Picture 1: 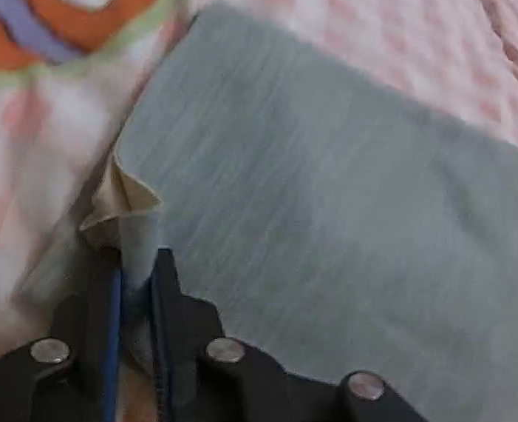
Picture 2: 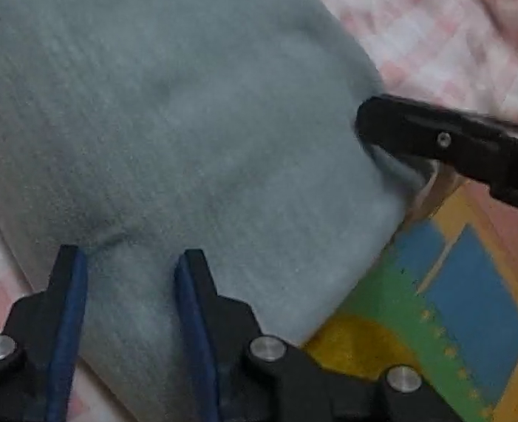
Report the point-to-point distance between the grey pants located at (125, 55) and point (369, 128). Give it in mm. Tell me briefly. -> Roughly 97 mm in a straight line.
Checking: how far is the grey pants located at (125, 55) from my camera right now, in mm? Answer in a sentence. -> It's about 125 mm away.
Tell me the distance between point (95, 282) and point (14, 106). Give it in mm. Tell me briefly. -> Roughly 55 mm in a straight line.
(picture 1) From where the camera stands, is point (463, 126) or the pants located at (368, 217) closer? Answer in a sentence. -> I'd say the pants located at (368, 217).
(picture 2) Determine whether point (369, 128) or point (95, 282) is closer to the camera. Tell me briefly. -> Closer: point (95, 282)
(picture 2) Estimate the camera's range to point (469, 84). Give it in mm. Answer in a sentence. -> The camera is 267 mm from point (469, 84).
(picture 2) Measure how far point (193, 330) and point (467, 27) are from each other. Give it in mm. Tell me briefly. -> roughly 307 mm
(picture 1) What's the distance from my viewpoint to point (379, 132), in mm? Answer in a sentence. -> Point (379, 132) sits about 178 mm away.
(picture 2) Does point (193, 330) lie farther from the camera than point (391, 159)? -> No.
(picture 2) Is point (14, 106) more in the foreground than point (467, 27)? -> Yes.
